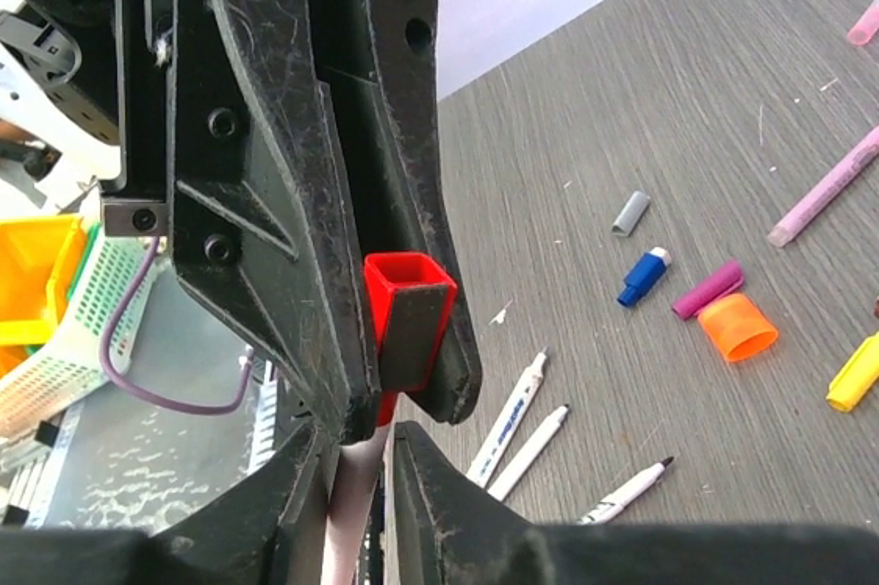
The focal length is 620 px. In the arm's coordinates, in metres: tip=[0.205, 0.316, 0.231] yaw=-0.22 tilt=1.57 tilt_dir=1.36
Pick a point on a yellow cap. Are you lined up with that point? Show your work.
Yellow cap: pixel (859, 373)
Where the gripper would land if lowered vertically: (361, 430)
Error right in the image ≈ 0.138 m
Error up in the image ≈ 0.092 m
Image right, in the arm's axes = (cos(yaw), sin(yaw)) = (cos(-0.22), sin(-0.22)) = (0.976, -0.218)
Image up, in the arm's axes = (-sin(yaw), cos(yaw)) = (0.218, 0.976)
Move = error right * image right + error up * image up = 0.138 * (0.976, -0.218) + 0.092 * (0.218, 0.976) = (0.155, 0.060) m
New position = tip + move = (0.205, 0.316) + (0.155, 0.060) = (0.360, 0.376) m
Length of the move = sqrt(0.155^2 + 0.060^2) = 0.166 m
Lined up (within 0.02 m)? 0.166 >= 0.02, so no
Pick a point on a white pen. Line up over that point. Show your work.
White pen: pixel (551, 427)
Where the gripper would land if lowered vertically: (361, 430)
Error right in the image ≈ -0.008 m, after correcting for the viewing angle (in raw pixels, the point is right of the landing spot)
Error up in the image ≈ 0.120 m
Image right, in the arm's axes = (cos(yaw), sin(yaw)) = (cos(-0.22), sin(-0.22)) = (0.976, -0.218)
Image up, in the arm's axes = (-sin(yaw), cos(yaw)) = (0.218, 0.976)
Move = error right * image right + error up * image up = -0.008 * (0.976, -0.218) + 0.120 * (0.218, 0.976) = (0.018, 0.119) m
New position = tip + move = (0.205, 0.316) + (0.018, 0.119) = (0.223, 0.435) m
Length of the move = sqrt(0.018^2 + 0.119^2) = 0.120 m
Already lined up (within 0.02 m)? 0.120 >= 0.02, so no
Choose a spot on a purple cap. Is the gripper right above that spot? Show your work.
Purple cap: pixel (724, 280)
Where the gripper would land if lowered vertically: (361, 430)
Error right in the image ≈ 0.108 m
Error up in the image ≈ 0.171 m
Image right, in the arm's axes = (cos(yaw), sin(yaw)) = (cos(-0.22), sin(-0.22)) = (0.976, -0.218)
Image up, in the arm's axes = (-sin(yaw), cos(yaw)) = (0.218, 0.976)
Move = error right * image right + error up * image up = 0.108 * (0.976, -0.218) + 0.171 * (0.218, 0.976) = (0.143, 0.143) m
New position = tip + move = (0.205, 0.316) + (0.143, 0.143) = (0.348, 0.459) m
Length of the move = sqrt(0.143^2 + 0.143^2) = 0.202 m
Lined up (within 0.02 m)? 0.202 >= 0.02, so no
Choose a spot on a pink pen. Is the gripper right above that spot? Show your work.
Pink pen: pixel (856, 161)
Where the gripper would land if lowered vertically: (361, 430)
Error right in the image ≈ 0.190 m
Error up in the image ≈ 0.215 m
Image right, in the arm's axes = (cos(yaw), sin(yaw)) = (cos(-0.22), sin(-0.22)) = (0.976, -0.218)
Image up, in the arm's axes = (-sin(yaw), cos(yaw)) = (0.218, 0.976)
Move = error right * image right + error up * image up = 0.190 * (0.976, -0.218) + 0.215 * (0.218, 0.976) = (0.232, 0.168) m
New position = tip + move = (0.205, 0.316) + (0.232, 0.168) = (0.437, 0.484) m
Length of the move = sqrt(0.232^2 + 0.168^2) = 0.286 m
Lined up (within 0.02 m)? 0.286 >= 0.02, so no
